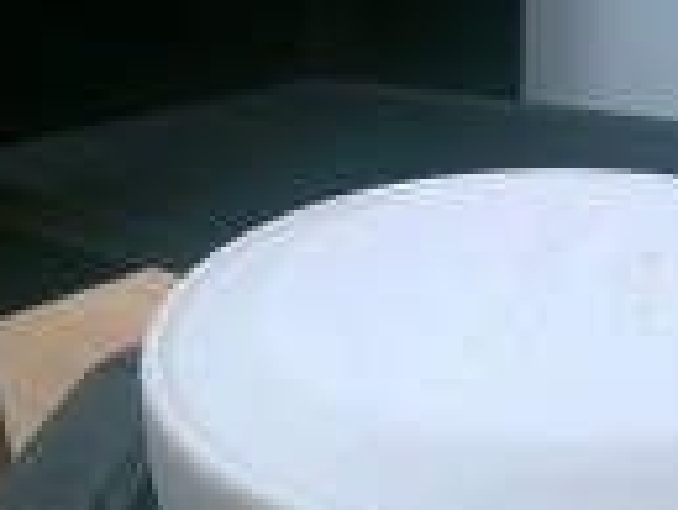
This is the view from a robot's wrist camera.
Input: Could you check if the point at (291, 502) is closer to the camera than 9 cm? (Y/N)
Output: Y
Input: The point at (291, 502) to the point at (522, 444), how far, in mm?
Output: Somewhere around 11 mm.
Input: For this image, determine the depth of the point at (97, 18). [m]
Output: 1.626 m.
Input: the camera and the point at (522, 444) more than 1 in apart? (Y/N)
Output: Y
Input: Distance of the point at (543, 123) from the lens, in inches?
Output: I'd estimate 16.3 in.
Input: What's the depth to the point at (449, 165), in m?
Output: 0.366 m.
